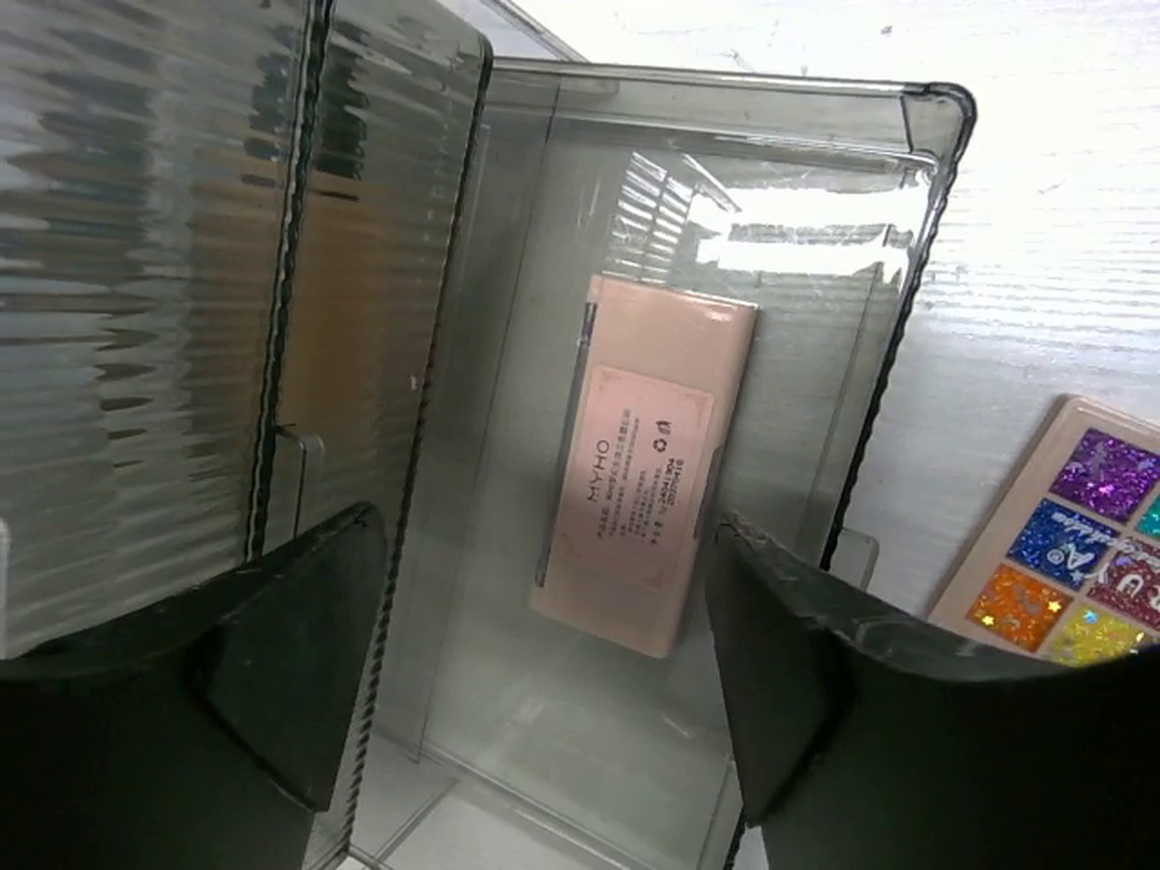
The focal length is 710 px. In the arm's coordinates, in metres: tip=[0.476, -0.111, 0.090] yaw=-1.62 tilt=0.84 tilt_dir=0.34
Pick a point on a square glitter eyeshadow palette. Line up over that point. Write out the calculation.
Square glitter eyeshadow palette: at (1057, 580)
Where the gripper would land: (628, 478)
Gap right in the picture ~ 0.107 m
Gap up in the picture ~ -0.020 m
Picture right, in the arm's axes = (cos(yaw), sin(yaw)) = (cos(-1.62), sin(-1.62)) = (-0.049, -0.999)
Picture up, in the arm's axes = (-sin(yaw), cos(yaw)) = (0.999, -0.049)
Move = gap right * picture right + gap up * picture up = 0.107 * (-0.049, -0.999) + (-0.020) * (0.999, -0.049) = (-0.025, -0.106) m
Target = tip + move = (0.476, -0.111) + (-0.025, -0.106) = (0.451, -0.217) m
Length of the move = sqrt((-0.025)**2 + (-0.106)**2) = 0.109 m
Already lined up (within 0.02 m)? 0.109 >= 0.02, so no
